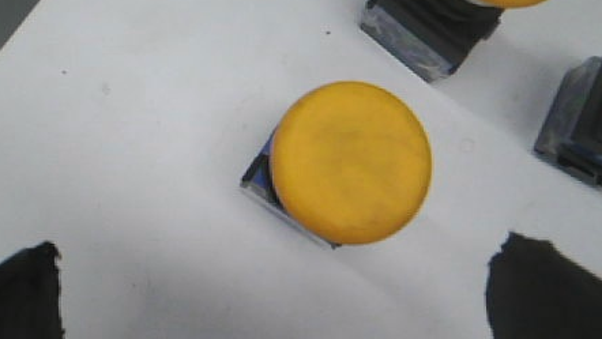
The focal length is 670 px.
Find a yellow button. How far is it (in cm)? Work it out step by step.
Location: (350, 151)
Edges: (351, 82), (351, 243)
Size in the image = 243 - 82 = 161 px
Actual size ≈ 3.8 cm
Distance = focal length × actual size / size in the image = 670 × 3.8 / 161 = 15.8 cm
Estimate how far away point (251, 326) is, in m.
0.218
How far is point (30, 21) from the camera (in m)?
0.229
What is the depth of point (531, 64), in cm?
24.5
